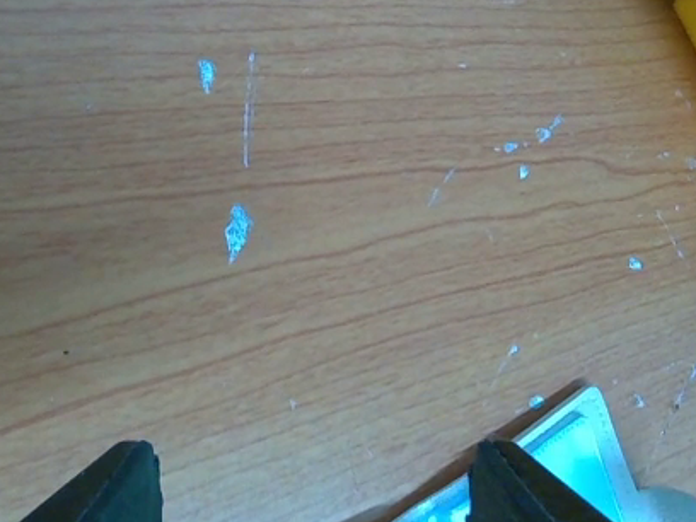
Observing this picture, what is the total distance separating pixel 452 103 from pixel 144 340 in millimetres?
115

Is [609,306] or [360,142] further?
[609,306]

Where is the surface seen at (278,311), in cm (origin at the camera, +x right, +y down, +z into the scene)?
(-1.7, 1.2, 16.3)

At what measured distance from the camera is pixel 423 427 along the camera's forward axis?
0.184 m

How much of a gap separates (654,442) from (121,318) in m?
0.187

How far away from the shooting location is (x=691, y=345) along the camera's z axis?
0.835 feet

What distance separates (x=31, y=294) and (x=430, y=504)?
114mm

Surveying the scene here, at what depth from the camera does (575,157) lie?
0.229 metres

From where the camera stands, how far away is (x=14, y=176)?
13.3cm

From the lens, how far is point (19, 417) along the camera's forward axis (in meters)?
0.130

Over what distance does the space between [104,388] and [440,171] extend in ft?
0.362

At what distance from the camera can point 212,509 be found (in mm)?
150

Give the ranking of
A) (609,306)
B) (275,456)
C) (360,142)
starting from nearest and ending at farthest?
(275,456) → (360,142) → (609,306)

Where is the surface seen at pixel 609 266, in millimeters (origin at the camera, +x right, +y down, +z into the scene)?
(89, 2, 233)

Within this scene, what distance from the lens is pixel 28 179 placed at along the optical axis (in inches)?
5.28

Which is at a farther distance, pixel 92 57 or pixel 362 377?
pixel 362 377

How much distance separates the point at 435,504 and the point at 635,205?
132 mm

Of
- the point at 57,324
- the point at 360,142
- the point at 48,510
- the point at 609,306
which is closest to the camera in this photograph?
the point at 48,510

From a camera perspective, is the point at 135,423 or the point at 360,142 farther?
the point at 360,142

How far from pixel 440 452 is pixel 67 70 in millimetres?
136

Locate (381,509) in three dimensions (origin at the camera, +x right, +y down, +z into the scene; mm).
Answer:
(8, 64, 175)

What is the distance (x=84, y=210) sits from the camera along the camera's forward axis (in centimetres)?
14.0

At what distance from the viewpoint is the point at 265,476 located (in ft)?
0.517
